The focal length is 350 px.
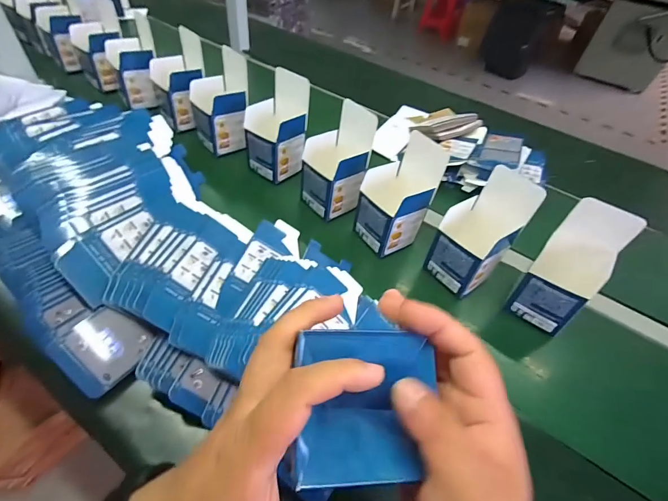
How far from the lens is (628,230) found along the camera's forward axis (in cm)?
45.8

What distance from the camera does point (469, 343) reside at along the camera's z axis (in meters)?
0.20

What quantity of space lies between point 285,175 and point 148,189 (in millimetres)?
274

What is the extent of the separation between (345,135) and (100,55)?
0.65 m

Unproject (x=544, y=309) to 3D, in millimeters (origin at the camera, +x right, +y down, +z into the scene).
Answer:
(306, 85, 515)

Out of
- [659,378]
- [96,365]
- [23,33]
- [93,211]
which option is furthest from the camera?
[23,33]

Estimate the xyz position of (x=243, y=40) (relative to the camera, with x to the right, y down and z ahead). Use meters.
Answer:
(-0.276, -0.640, 1.080)

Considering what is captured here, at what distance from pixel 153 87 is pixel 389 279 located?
66.8 centimetres

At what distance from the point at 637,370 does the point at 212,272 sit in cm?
62.4

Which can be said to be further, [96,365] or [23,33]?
[23,33]

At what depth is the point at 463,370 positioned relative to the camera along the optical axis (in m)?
0.20

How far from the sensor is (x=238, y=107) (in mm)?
687

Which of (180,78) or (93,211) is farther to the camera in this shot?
(180,78)

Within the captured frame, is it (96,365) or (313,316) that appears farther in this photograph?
(96,365)

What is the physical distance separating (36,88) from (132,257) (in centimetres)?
46.4

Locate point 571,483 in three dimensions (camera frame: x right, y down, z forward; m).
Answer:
(0.270, 0.265, 0.402)

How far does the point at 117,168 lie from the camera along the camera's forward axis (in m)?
0.49

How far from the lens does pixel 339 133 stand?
0.64 meters

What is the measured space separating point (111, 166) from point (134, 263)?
0.16 metres

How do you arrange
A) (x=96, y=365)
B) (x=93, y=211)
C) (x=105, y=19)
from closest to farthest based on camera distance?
(x=96, y=365), (x=93, y=211), (x=105, y=19)

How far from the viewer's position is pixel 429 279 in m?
0.60

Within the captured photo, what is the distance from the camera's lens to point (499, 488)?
17.3 cm

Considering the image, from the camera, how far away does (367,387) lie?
18.3cm
